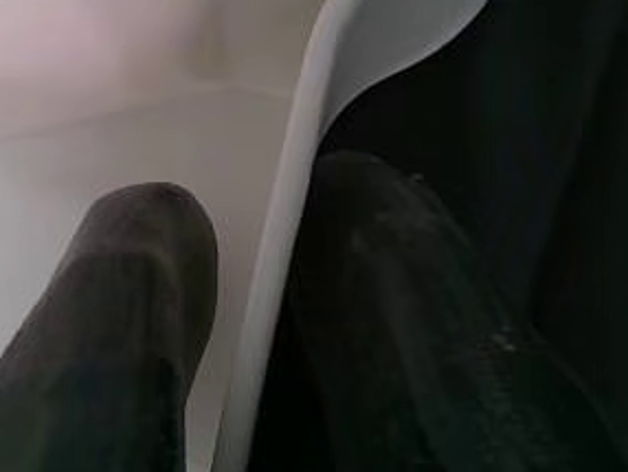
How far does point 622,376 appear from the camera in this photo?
100 mm

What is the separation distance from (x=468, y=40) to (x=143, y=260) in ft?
0.184

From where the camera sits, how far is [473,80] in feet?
0.357

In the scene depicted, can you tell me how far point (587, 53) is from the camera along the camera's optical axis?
108 mm

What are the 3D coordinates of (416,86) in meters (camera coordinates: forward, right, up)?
(0.110, 0.012, 0.018)

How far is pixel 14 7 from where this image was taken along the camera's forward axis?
0.083 m

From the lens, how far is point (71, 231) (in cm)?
10.7

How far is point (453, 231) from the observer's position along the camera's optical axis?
8.5 cm

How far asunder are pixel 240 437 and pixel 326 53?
0.112 feet

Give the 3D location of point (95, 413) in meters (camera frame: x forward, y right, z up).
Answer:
(0.060, -0.015, -0.012)

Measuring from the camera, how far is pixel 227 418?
0.070 m

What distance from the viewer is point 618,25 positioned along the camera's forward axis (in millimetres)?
109

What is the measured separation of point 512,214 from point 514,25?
2.3cm

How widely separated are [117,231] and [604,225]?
0.056 m

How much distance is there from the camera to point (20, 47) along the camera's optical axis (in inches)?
3.64

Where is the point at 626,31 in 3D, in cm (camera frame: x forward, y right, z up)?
(10.9, 3.6, 2.4)

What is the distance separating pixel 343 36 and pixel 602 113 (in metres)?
0.038
